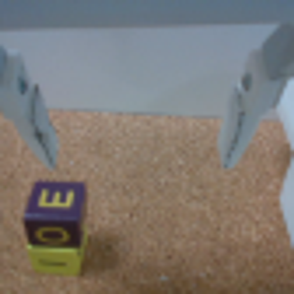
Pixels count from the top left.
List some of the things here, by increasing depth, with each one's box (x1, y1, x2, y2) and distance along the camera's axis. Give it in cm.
purple letter block: [24, 182, 88, 248], 24.0 cm
yellow block: [28, 231, 88, 276], 26.5 cm

